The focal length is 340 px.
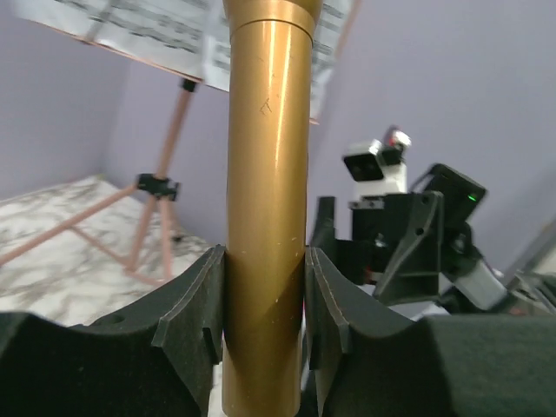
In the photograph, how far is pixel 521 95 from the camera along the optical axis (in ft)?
2.110

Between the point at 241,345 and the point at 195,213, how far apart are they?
0.843m

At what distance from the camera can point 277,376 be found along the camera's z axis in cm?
13.0

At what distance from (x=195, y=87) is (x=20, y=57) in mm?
379

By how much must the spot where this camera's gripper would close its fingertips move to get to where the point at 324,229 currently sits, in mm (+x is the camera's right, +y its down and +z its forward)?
(55, 0, 226)

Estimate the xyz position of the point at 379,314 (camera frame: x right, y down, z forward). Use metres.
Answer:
(0.022, 0.023, 0.076)

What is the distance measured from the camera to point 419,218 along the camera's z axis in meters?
0.307

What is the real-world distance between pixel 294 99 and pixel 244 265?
0.064 m

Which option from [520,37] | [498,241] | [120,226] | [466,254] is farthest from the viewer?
[120,226]

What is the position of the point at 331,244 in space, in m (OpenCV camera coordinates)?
(0.056, 0.035, 0.379)

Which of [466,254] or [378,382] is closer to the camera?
[378,382]

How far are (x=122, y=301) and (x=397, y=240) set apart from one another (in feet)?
1.769

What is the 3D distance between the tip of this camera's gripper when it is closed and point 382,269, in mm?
250

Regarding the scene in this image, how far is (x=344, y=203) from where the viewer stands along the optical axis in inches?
31.97

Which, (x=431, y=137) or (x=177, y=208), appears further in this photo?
(x=177, y=208)

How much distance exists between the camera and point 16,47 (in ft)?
1.976

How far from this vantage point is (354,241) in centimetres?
37.8

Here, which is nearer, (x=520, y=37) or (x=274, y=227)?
(x=274, y=227)

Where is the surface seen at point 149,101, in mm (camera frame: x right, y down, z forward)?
(-341, -290, 882)

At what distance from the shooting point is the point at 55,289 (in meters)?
0.605

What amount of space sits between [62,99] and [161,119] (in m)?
0.224

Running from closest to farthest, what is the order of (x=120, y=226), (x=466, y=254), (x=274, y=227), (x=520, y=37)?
1. (x=274, y=227)
2. (x=466, y=254)
3. (x=520, y=37)
4. (x=120, y=226)

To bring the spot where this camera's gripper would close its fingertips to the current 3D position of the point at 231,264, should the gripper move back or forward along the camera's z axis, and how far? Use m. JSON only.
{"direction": "back", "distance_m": 0.019}

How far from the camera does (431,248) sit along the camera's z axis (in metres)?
0.303

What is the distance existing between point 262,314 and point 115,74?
2.983ft

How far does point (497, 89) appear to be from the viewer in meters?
0.652

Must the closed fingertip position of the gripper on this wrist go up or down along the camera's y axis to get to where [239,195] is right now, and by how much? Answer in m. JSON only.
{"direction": "up", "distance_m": 0.025}
